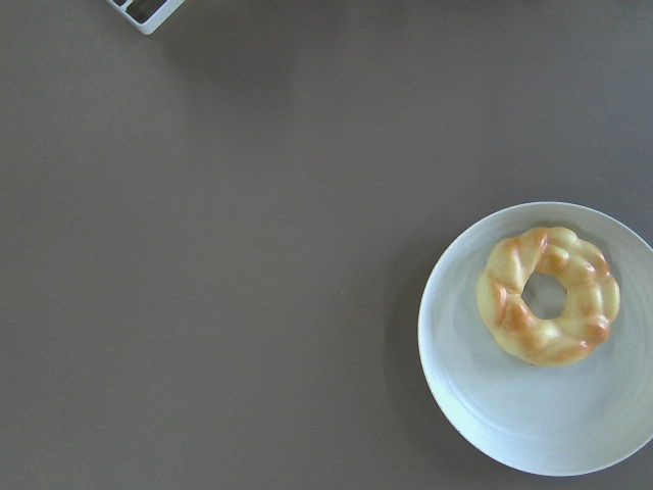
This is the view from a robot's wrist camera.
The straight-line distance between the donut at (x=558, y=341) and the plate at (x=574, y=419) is 0.066 m.
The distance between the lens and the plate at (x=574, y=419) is 0.356 m.
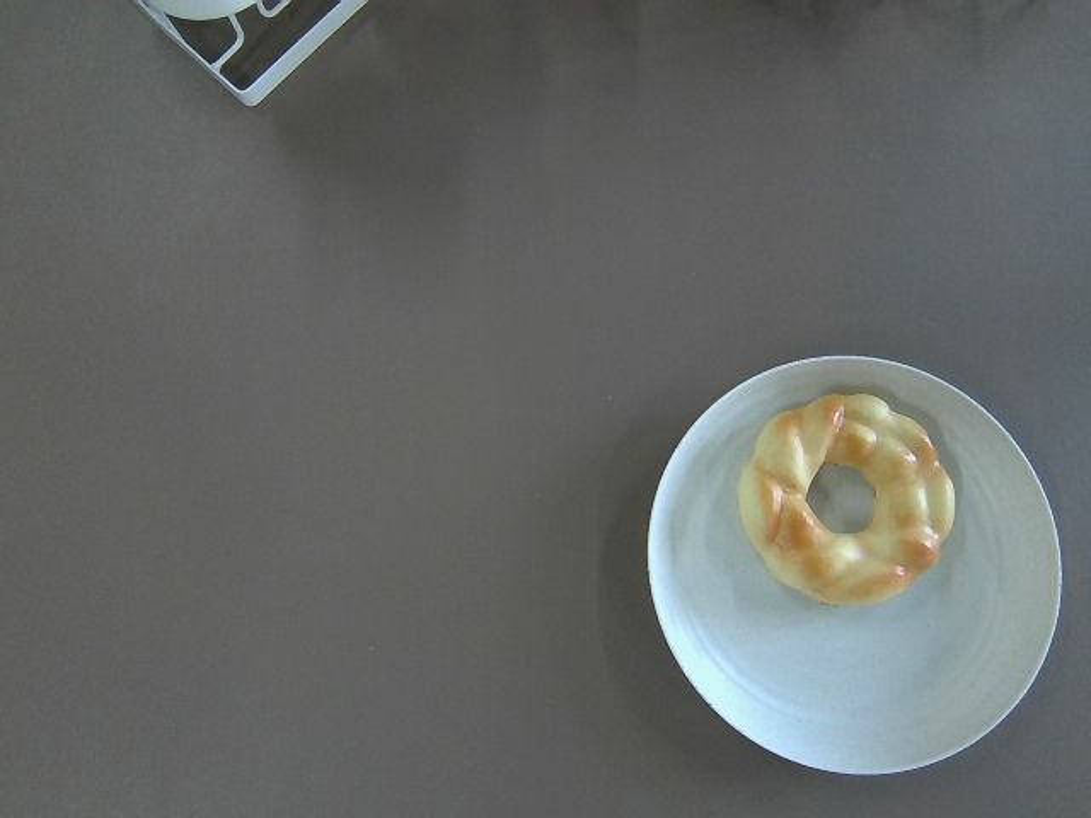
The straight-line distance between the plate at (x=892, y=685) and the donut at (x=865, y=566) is 0.065 m.
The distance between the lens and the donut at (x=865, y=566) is 0.376 m.
